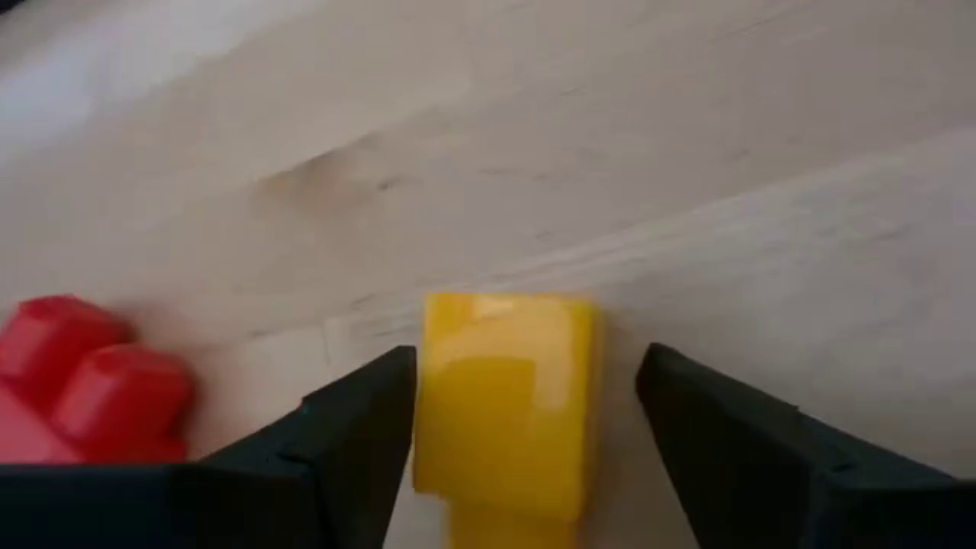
Is the gripper's horizontal pixel coordinate smaller or larger than the red block at <84, 388>'s, when x is measured from the right edge of the camera image?
smaller

For someone standing opposite the camera and facing it, is the yellow block at <507, 392> to their left or right of the red block at <84, 388>?
left

